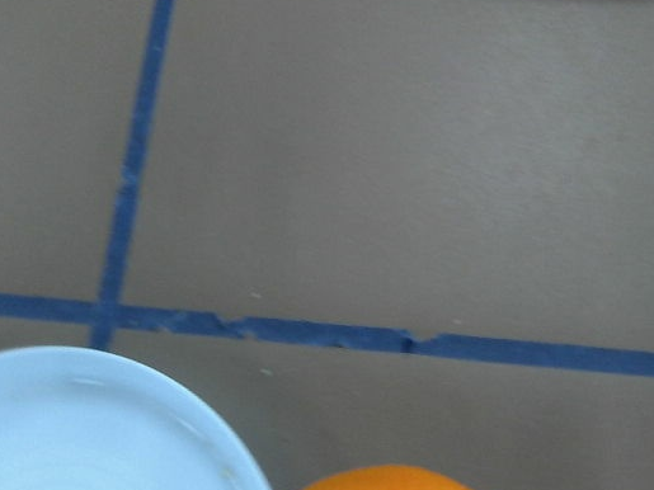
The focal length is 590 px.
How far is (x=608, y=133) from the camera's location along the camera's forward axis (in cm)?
26.1

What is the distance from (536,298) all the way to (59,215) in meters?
0.21

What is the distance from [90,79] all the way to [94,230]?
0.08m

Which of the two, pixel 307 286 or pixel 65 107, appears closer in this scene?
pixel 307 286

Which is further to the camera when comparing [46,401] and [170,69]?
[170,69]

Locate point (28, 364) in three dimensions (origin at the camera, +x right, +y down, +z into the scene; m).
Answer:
(-0.116, 0.047, 0.231)

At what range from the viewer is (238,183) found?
26.5cm

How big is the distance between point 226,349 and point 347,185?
3.46 inches

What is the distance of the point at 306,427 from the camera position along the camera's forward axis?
229 mm

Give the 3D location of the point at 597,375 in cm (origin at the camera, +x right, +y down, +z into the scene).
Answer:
(10.7, 5.1, 22.8)

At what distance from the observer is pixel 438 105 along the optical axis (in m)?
0.27

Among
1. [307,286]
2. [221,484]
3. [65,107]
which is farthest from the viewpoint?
[65,107]

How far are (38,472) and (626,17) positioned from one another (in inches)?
12.88

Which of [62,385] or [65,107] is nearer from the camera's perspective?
[62,385]

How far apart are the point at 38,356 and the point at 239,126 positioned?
0.424 feet

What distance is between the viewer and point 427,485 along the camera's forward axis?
14.3cm

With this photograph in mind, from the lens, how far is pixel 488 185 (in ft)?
0.84

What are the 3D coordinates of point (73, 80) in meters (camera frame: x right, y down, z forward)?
(-0.122, -0.079, 0.288)

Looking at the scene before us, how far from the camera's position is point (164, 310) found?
0.25m

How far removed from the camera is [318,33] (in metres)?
0.29

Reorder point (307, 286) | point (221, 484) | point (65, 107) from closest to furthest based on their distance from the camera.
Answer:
point (221, 484) < point (307, 286) < point (65, 107)

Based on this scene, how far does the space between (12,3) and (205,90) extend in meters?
0.12

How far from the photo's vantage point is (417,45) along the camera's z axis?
0.28 m
